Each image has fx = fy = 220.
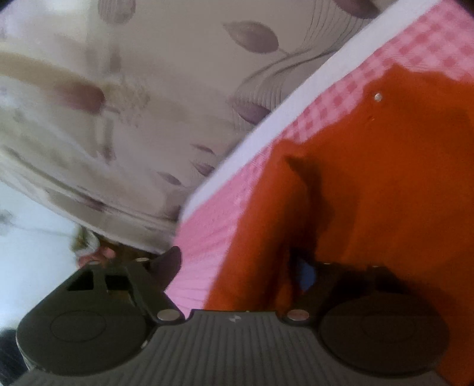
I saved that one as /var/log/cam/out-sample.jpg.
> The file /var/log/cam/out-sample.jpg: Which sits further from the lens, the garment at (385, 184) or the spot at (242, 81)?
the spot at (242, 81)
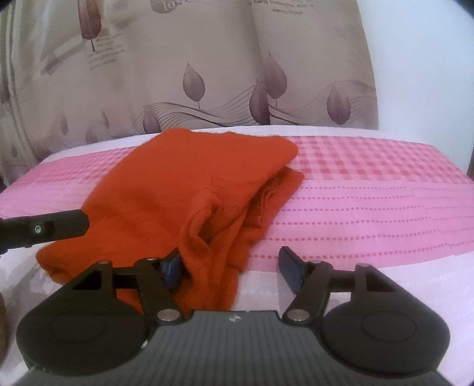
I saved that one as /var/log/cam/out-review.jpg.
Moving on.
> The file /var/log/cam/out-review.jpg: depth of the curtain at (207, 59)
Somewhere near 0.42 metres.
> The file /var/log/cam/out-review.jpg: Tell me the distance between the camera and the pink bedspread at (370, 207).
Looks like 0.19 metres.
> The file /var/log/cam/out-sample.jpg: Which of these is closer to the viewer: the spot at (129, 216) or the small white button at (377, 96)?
The small white button at (377, 96) is closer to the camera.
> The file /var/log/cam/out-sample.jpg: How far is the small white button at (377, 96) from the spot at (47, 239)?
About 2.01 metres.
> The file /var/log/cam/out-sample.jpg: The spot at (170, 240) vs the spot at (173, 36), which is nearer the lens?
The spot at (173, 36), by the look of it.
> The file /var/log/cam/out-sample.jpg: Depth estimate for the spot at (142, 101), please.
I'd say 0.42 metres.
